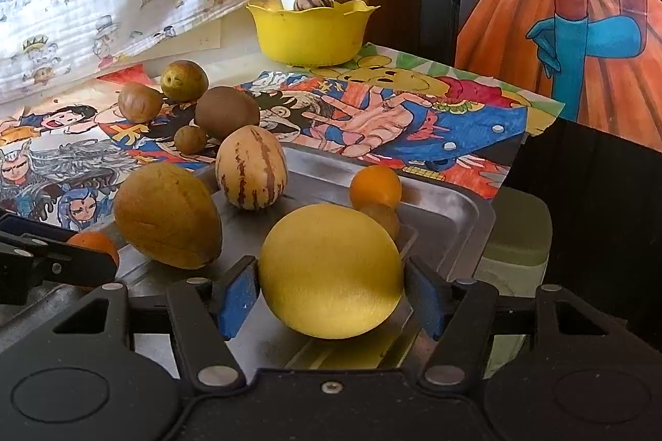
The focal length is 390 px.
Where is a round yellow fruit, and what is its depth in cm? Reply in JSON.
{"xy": [329, 263], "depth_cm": 12.3}
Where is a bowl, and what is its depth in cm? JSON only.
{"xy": [326, 35], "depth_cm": 53.7}
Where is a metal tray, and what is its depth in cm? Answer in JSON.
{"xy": [447, 224], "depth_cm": 23.1}
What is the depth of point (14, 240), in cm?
10.8
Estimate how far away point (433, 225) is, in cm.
23.2
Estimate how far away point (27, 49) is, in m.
0.34
